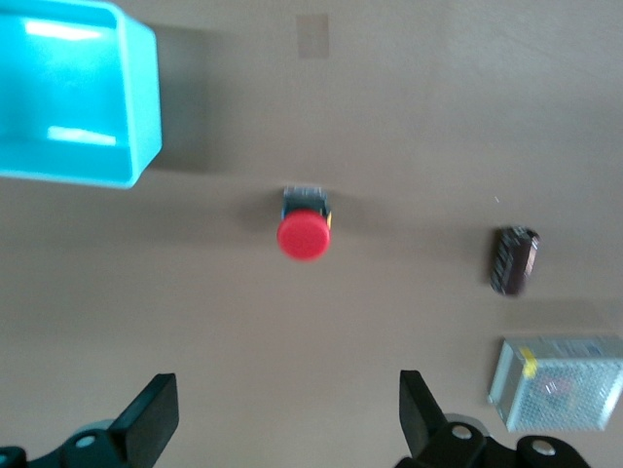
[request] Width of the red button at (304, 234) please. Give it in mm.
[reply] 38 mm
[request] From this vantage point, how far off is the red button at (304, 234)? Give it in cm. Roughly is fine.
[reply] 28 cm
